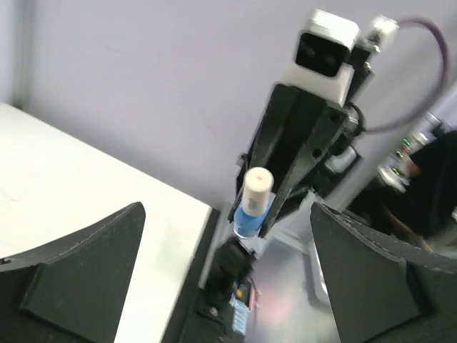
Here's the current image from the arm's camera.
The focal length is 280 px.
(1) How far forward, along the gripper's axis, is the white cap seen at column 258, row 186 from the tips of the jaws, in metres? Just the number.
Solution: 0.019
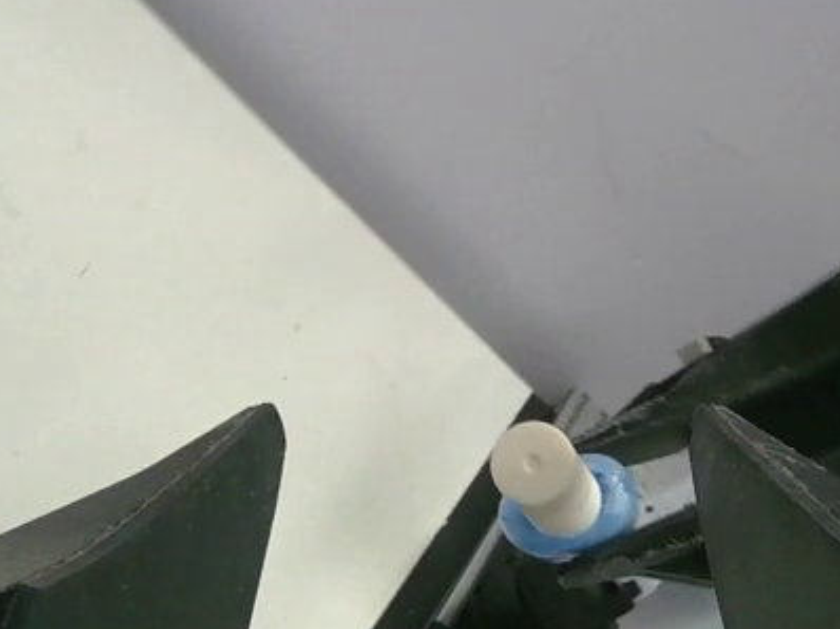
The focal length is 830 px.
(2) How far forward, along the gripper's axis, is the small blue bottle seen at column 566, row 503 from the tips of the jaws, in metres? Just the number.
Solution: 0.007
